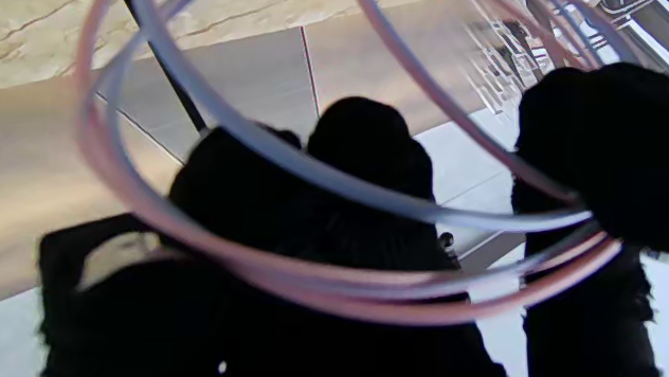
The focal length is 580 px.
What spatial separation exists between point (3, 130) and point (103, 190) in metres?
0.08

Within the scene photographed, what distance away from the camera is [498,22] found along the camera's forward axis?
0.88m

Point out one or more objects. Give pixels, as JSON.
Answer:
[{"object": "coiled earphone cable", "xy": [339, 207]}]

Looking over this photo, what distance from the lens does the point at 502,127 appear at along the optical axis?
29.49 inches

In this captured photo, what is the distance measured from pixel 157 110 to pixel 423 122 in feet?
0.98

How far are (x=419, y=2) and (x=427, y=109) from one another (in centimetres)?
13.3

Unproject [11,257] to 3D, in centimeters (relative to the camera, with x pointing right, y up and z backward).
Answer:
(-22.8, -4.8, -47.3)

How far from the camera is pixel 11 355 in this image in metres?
0.45

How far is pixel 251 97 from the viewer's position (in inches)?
23.28

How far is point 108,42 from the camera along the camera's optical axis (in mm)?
460

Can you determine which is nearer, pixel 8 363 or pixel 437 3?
pixel 8 363

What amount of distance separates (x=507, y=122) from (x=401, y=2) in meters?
0.24

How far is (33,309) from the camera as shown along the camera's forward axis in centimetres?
46.9

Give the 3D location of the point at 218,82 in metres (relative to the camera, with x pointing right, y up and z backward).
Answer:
(-0.107, 0.103, -0.580)

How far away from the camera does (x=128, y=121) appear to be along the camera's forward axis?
1.764 feet

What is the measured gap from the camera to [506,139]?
2.433 ft
